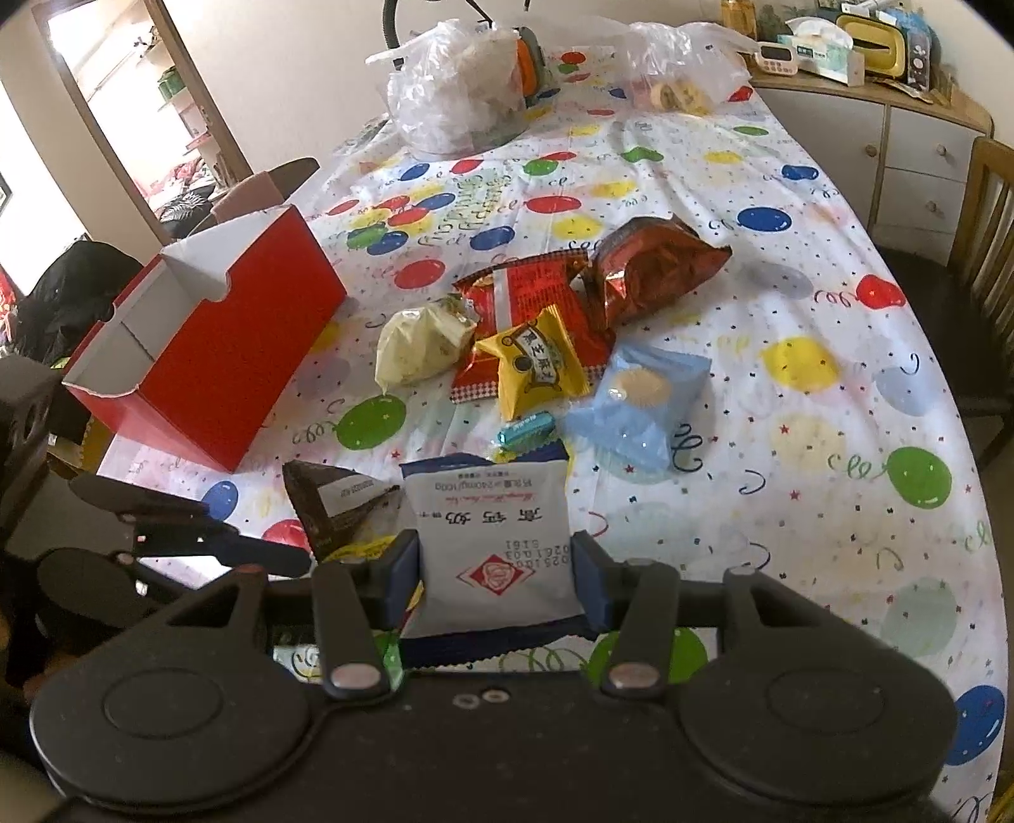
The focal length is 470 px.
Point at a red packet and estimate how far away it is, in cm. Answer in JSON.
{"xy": [525, 304], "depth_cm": 30.1}
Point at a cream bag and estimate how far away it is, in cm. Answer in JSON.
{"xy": [421, 342], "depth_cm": 29.6}
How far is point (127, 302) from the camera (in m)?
0.42
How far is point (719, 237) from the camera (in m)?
0.34
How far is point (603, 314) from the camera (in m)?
0.29
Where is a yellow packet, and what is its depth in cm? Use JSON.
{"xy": [533, 361], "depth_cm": 26.9}
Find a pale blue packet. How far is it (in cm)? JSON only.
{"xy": [639, 392], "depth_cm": 24.6}
